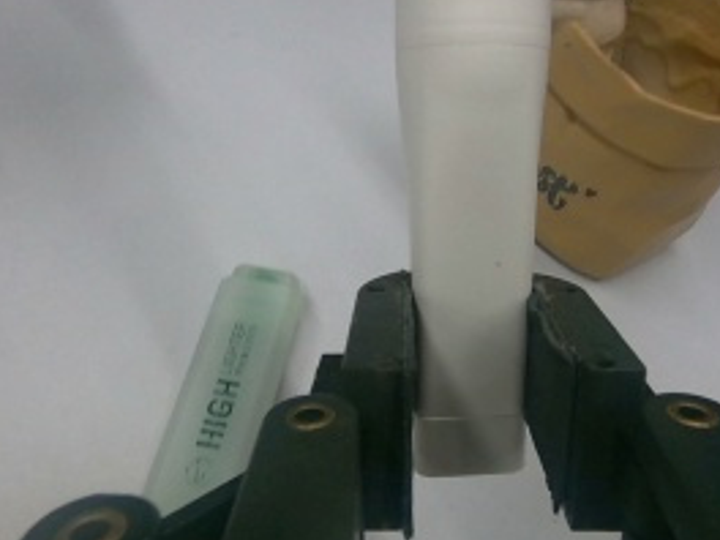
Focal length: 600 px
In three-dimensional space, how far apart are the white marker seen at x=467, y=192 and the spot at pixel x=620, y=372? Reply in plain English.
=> The distance separating the white marker seen at x=467, y=192 and the spot at pixel x=620, y=372 is roughly 3.3cm.
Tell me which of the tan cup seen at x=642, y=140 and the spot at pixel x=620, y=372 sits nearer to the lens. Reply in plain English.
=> Of the tan cup seen at x=642, y=140 and the spot at pixel x=620, y=372, the lower depth value goes to the spot at pixel x=620, y=372.
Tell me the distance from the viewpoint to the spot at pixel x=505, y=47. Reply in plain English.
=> The range from the camera to the spot at pixel x=505, y=47 is 8.0cm.
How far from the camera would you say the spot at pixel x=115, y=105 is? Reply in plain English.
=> From the look of it, the spot at pixel x=115, y=105 is 24.3cm from the camera.
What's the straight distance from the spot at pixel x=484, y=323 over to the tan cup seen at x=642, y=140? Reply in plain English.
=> The distance of the spot at pixel x=484, y=323 from the tan cup seen at x=642, y=140 is about 9.7cm.
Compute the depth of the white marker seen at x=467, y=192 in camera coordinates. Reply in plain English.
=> Along the camera's viewing axis, the white marker seen at x=467, y=192 is 8.5cm out.
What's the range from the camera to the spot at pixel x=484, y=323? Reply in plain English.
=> Seen from the camera, the spot at pixel x=484, y=323 lies at a depth of 9.1cm.
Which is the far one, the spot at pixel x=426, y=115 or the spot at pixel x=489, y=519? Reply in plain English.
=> Comparing the spot at pixel x=426, y=115 with the spot at pixel x=489, y=519, the object at greater depth is the spot at pixel x=489, y=519.
